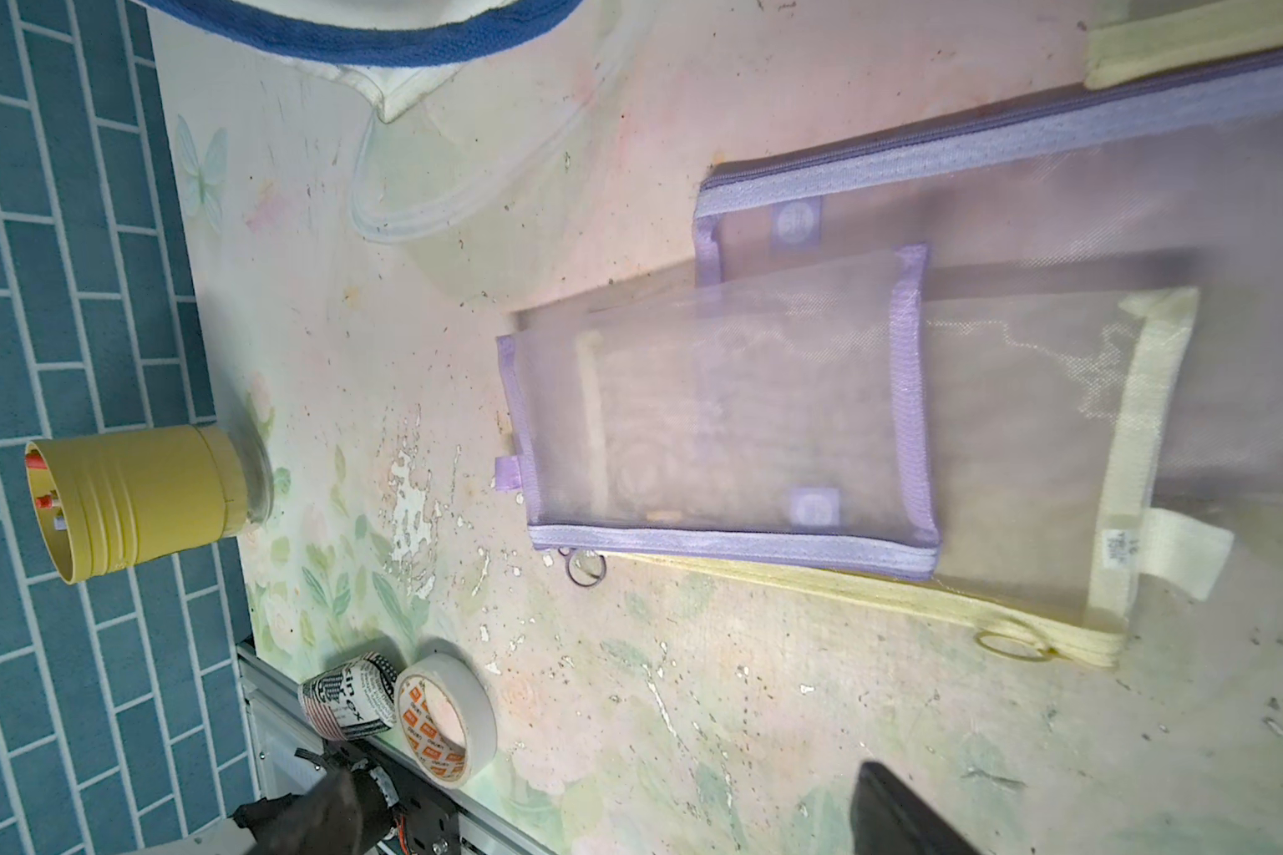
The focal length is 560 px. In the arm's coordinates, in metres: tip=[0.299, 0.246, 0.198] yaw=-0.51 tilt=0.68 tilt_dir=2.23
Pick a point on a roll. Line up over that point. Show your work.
Roll: pixel (348, 695)
Where the gripper would land: (855, 520)
Error right in the image ≈ -0.364 m
Error up in the image ≈ -0.202 m
Image right, in the arm's axes = (cos(yaw), sin(yaw)) = (cos(-0.51), sin(-0.51)) = (0.873, -0.488)
Image up, in the arm's axes = (-sin(yaw), cos(yaw)) = (0.488, 0.873)
Move = error right * image right + error up * image up = -0.364 * (0.873, -0.488) + (-0.202) * (0.488, 0.873) = (-0.416, 0.001) m
Goal = tip + move = (0.299, 0.246) + (-0.416, 0.001) = (-0.117, 0.247) m
Length of the move = sqrt((-0.416)^2 + 0.001^2) = 0.416 m
Lined up to begin with (within 0.02 m)? 0.416 >= 0.02, so no
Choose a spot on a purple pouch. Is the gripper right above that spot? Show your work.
Purple pouch: pixel (719, 418)
Where the gripper would land: (855, 520)
Error right in the image ≈ -0.064 m
Error up in the image ≈ 0.035 m
Image right, in the arm's axes = (cos(yaw), sin(yaw)) = (cos(-0.51), sin(-0.51)) = (0.873, -0.488)
Image up, in the arm's axes = (-sin(yaw), cos(yaw)) = (0.488, 0.873)
Move = error right * image right + error up * image up = -0.064 * (0.873, -0.488) + 0.035 * (0.488, 0.873) = (-0.039, 0.062) m
Goal = tip + move = (0.299, 0.246) + (-0.039, 0.062) = (0.260, 0.308) m
Length of the move = sqrt((-0.039)^2 + 0.062^2) = 0.073 m
Lined up (within 0.02 m)? 0.073 >= 0.02, so no
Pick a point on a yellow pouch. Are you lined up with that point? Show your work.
Yellow pouch: pixel (1038, 469)
Where the gripper would land: (855, 520)
Error right in the image ≈ 0.057 m
Error up in the image ≈ 0.029 m
Image right, in the arm's axes = (cos(yaw), sin(yaw)) = (cos(-0.51), sin(-0.51)) = (0.873, -0.488)
Image up, in the arm's axes = (-sin(yaw), cos(yaw)) = (0.488, 0.873)
Move = error right * image right + error up * image up = 0.057 * (0.873, -0.488) + 0.029 * (0.488, 0.873) = (0.064, -0.002) m
Goal = tip + move = (0.299, 0.246) + (0.064, -0.002) = (0.363, 0.244) m
Length of the move = sqrt(0.064^2 + (-0.002)^2) = 0.064 m
Lined up (within 0.02 m)? 0.064 >= 0.02, so no
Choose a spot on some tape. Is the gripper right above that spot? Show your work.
Tape: pixel (423, 730)
Where the gripper would land: (855, 520)
Error right in the image ≈ -0.288 m
Error up in the image ≈ -0.209 m
Image right, in the arm's axes = (cos(yaw), sin(yaw)) = (cos(-0.51), sin(-0.51)) = (0.873, -0.488)
Image up, in the arm's axes = (-sin(yaw), cos(yaw)) = (0.488, 0.873)
Move = error right * image right + error up * image up = -0.288 * (0.873, -0.488) + (-0.209) * (0.488, 0.873) = (-0.353, -0.042) m
Goal = tip + move = (0.299, 0.246) + (-0.353, -0.042) = (-0.054, 0.204) m
Length of the move = sqrt((-0.353)^2 + (-0.042)^2) = 0.355 m
Lined up (within 0.02 m)? 0.355 >= 0.02, so no
